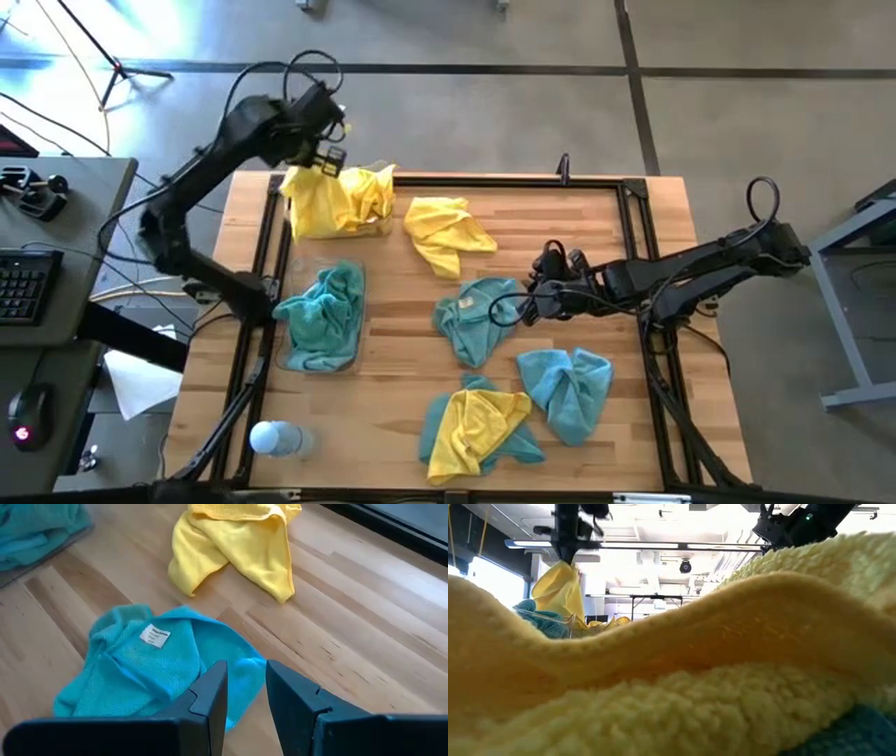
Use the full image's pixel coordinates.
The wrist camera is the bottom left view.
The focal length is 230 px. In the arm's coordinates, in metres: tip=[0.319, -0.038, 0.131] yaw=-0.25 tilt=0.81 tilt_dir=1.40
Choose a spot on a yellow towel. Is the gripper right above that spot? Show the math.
Yellow towel: pixel (238, 539)
Spot straight below the gripper: (250, 705)
Gap right in the image ≈ -0.007 m
Gap up in the image ≈ 0.219 m
Image right, in the arm's axes = (cos(yaw), sin(yaw)) = (cos(-0.25), sin(-0.25)) = (0.969, -0.247)
Image up, in the arm's axes = (-sin(yaw), cos(yaw)) = (0.247, 0.969)
Move = gap right × image right + gap up × image up = -0.007 × (0.969, -0.247) + 0.219 × (0.247, 0.969) = (0.047, 0.214) m
Target = tip + move = (0.319, -0.038) + (0.047, 0.214) = (0.366, 0.176) m
Length of the move = √(0.047² + 0.214²) = 0.219 m
Lined up (within 0.02 m)? 0.219 ≥ 0.02, so no
